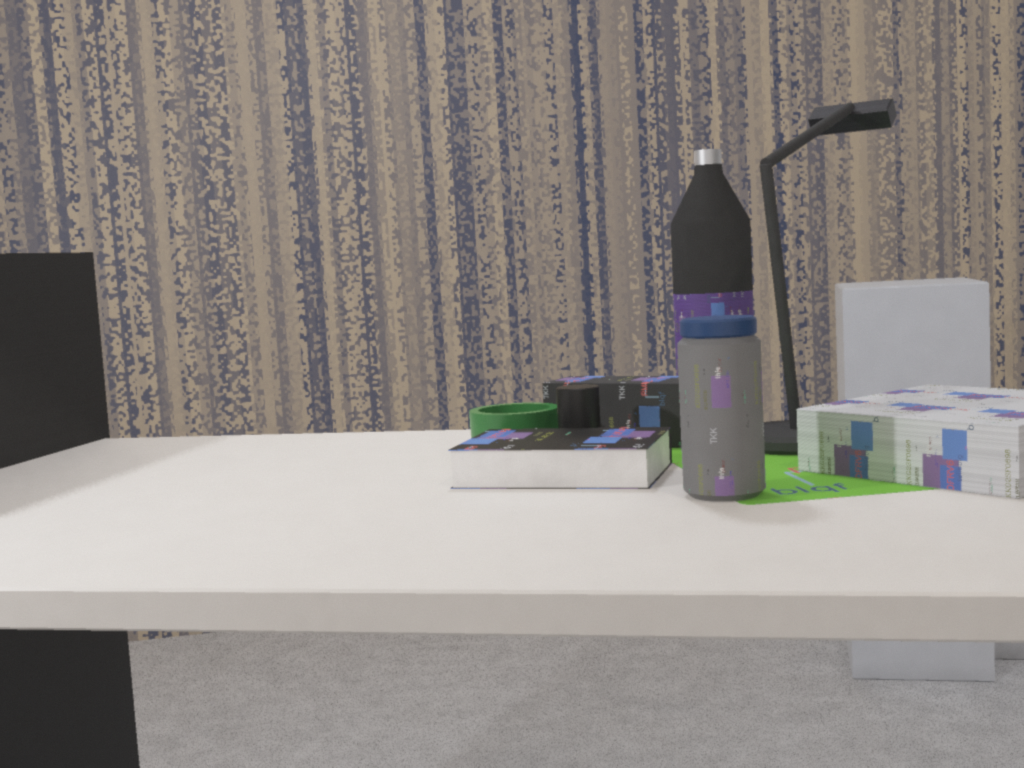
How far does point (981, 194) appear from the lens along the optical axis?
3.801m

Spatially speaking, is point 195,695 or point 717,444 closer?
point 717,444

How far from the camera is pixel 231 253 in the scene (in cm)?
338.3

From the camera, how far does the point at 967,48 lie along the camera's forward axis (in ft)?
12.296

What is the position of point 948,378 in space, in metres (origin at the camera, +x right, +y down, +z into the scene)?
(0.972, -0.012, 2.696)

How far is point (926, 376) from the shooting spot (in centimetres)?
270.5

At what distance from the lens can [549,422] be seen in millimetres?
1245

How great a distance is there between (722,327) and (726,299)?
1.176 feet

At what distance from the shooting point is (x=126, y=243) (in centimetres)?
332.7

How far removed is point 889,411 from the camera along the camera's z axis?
1036mm

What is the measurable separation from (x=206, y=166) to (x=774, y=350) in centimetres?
176.4

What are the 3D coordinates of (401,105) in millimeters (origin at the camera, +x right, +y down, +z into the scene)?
(-314, -790, 3435)

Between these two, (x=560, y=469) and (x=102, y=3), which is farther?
(x=102, y=3)

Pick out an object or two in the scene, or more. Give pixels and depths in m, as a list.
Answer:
- jar [721,408]: 0.964 m
- book [563,458]: 1.068 m

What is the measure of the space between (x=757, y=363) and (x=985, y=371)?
1.904 meters

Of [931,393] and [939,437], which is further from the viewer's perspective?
[931,393]

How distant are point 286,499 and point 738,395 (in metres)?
0.416

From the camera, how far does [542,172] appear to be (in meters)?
3.529
